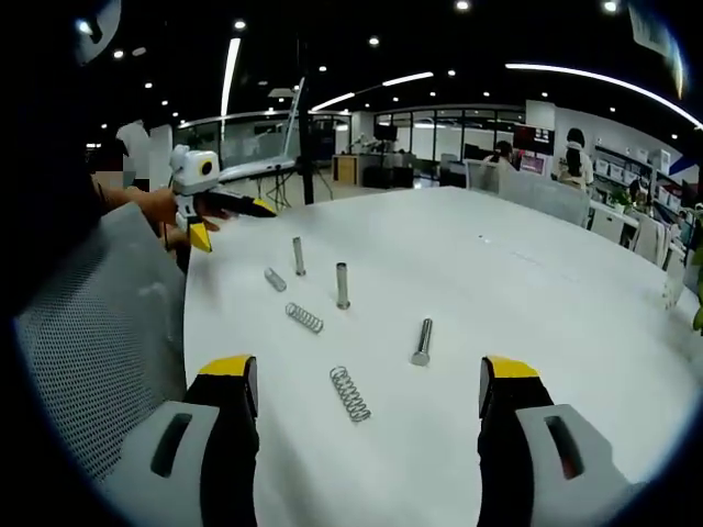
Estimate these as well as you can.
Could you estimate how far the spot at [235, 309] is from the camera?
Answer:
About 27.0 cm
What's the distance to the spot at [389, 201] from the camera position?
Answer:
About 77.8 cm
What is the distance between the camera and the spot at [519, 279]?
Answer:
About 32.0 cm
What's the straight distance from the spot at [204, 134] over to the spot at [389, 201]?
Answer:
About 595.3 cm
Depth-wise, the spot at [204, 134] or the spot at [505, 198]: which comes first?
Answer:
The spot at [505, 198]
